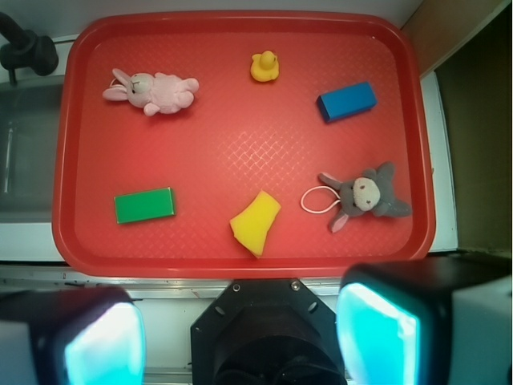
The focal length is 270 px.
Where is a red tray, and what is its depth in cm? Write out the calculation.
Pixel: (240, 261)
Edge pixels: (58, 145), (427, 145)
Apparent size = 427 − 58 = 369 px
Actual size ≈ 41.3 cm
Distance = focal length × actual size ÷ apparent size = 270 × 41.3 ÷ 369 = 30.2 cm
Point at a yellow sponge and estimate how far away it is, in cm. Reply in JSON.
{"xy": [256, 222], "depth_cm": 26.0}
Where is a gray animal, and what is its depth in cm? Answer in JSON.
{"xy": [365, 195], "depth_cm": 25.9}
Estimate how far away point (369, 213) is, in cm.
29.2
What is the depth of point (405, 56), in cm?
29.5
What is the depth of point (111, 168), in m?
0.291
